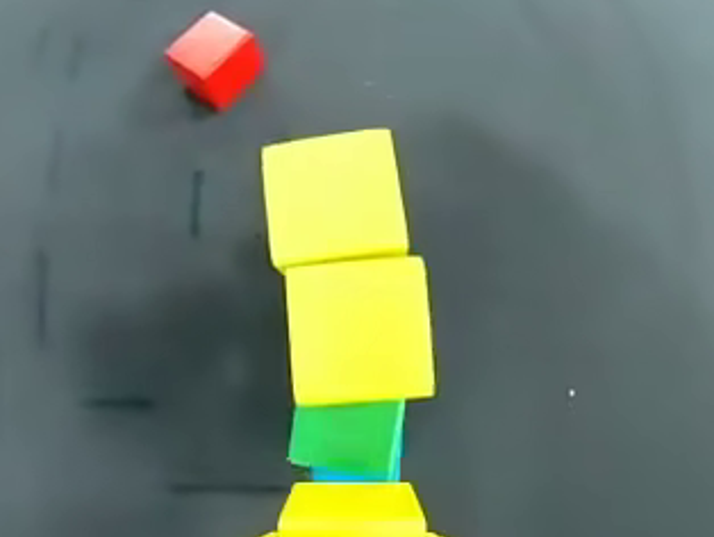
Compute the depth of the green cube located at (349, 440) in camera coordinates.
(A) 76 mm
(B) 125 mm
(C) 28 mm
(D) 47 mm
B
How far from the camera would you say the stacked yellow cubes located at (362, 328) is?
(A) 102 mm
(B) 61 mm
A
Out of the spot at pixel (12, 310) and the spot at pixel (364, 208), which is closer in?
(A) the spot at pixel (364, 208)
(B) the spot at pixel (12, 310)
A
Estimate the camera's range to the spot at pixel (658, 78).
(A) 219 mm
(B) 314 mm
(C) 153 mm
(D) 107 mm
A
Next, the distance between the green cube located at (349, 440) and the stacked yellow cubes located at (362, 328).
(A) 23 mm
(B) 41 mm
B
